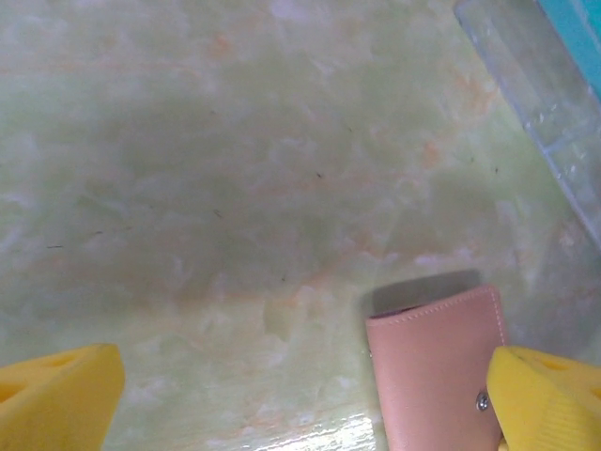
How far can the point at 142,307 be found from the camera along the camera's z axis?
0.516 ft

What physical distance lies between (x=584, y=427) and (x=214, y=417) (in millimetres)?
139

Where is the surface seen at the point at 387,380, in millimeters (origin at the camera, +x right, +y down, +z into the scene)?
(40, 71, 169)

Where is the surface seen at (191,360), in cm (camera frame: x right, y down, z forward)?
(-4.8, 5.9, 16.0)

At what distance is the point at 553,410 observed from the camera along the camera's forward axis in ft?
0.225

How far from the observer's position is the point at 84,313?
15.2 centimetres

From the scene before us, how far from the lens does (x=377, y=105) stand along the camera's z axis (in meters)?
0.196

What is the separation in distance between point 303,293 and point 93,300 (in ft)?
0.298

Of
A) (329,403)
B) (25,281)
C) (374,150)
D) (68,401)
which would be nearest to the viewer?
(68,401)

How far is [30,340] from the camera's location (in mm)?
146

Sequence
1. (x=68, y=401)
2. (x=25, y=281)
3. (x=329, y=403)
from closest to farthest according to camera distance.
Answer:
(x=68, y=401) < (x=25, y=281) < (x=329, y=403)

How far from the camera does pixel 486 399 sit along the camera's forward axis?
0.596 feet

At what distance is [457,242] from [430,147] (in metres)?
0.054

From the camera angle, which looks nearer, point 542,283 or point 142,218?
point 142,218

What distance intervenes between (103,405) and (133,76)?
0.459ft

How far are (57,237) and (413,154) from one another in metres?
0.174

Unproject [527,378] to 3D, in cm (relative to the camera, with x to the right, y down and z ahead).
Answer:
(4.7, 3.2, 7.6)

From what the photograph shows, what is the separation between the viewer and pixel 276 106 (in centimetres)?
18.2

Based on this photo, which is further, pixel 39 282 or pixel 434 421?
pixel 434 421

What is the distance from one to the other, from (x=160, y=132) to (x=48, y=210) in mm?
57

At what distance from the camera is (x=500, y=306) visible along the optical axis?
194 mm

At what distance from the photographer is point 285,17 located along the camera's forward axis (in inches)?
7.43

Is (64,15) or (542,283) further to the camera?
(542,283)
